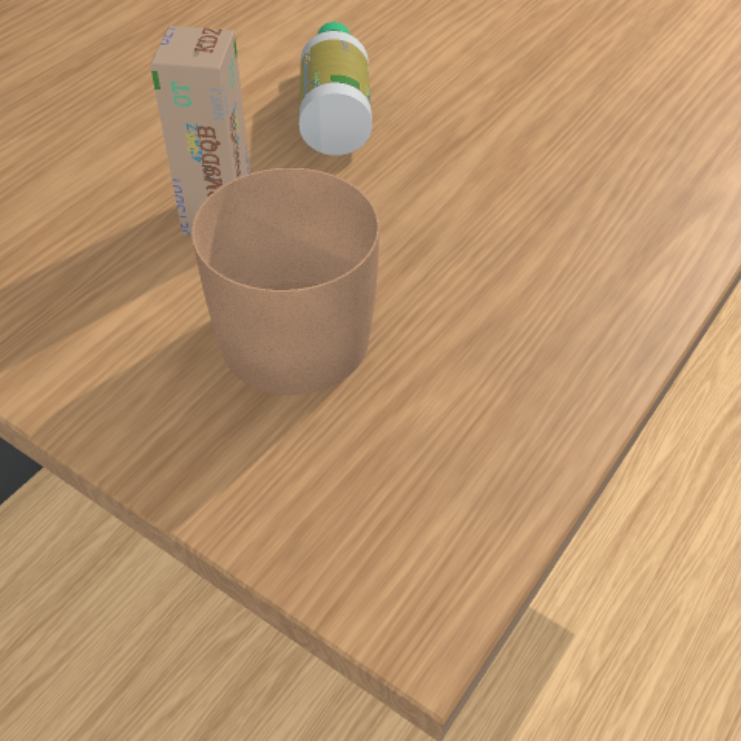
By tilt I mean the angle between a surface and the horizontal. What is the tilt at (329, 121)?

90°

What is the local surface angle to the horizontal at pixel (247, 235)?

87°

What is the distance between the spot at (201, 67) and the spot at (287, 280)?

155 millimeters

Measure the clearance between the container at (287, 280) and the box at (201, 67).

52 millimeters

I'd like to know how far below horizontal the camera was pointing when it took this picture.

50°

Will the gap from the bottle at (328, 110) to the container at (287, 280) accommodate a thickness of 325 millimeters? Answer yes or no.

no

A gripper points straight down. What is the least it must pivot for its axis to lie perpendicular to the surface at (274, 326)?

88°

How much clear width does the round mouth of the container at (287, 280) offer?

110 millimeters

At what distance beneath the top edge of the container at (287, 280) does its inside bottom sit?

96 millimeters

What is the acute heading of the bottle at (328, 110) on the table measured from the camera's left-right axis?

88°

